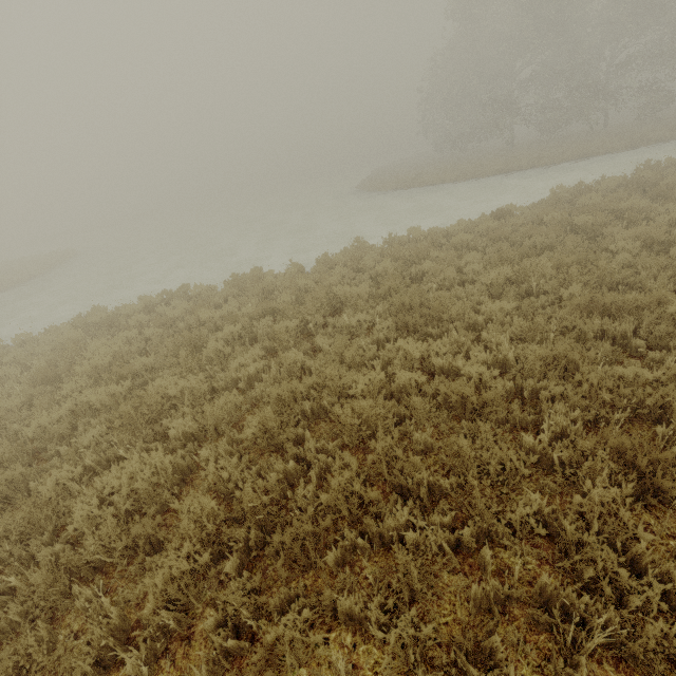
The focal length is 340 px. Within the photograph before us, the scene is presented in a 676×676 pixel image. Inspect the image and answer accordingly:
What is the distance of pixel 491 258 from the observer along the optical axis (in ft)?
28.9

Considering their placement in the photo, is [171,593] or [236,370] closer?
[171,593]

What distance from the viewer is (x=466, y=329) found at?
6262 millimetres

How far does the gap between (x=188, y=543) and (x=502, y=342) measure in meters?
5.01

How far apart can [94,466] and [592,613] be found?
578 cm

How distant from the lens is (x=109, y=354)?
24.0 feet

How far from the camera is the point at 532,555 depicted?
299 centimetres

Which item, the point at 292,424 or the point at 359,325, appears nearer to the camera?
the point at 292,424

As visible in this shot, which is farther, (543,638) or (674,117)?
(674,117)

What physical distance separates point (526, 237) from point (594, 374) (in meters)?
6.89

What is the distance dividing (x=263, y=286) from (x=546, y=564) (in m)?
8.68

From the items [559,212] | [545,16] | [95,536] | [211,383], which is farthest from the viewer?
[545,16]

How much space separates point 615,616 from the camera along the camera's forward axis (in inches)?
93.6

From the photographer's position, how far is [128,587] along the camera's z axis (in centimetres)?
347

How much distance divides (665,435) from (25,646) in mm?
6408

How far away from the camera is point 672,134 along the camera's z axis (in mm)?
21609

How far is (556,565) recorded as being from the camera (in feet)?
8.62

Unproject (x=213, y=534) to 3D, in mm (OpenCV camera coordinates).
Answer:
(-1287, 2043, 3506)

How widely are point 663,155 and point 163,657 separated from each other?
27.7 meters

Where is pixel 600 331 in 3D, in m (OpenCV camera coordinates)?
(4.12, -0.11, 5.30)

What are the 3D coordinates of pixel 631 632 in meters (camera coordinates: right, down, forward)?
(1.99, 2.00, 2.29)

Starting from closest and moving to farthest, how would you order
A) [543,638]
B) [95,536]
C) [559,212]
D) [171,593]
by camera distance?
[543,638], [171,593], [95,536], [559,212]

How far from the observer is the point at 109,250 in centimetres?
3047
